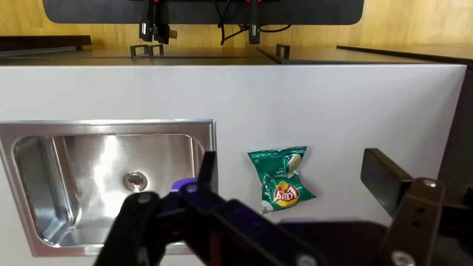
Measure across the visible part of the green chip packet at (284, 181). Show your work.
True size ≈ 13.9 cm
Endpoints: (277, 150), (290, 207)
Apparent size = √((290 − 277)² + (207 − 150)²) = 58 px
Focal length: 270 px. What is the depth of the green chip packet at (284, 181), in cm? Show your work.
Distance = focal length × true size / apparent size = 270 × 13.9 / 58 = 64.7 cm
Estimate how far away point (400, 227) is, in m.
0.083
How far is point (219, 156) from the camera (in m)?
0.616
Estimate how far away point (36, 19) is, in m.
1.203
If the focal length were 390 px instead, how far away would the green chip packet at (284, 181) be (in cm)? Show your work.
Distance = focal length × true size / apparent size = 390 × 13.9 / 58 = 93.5 cm
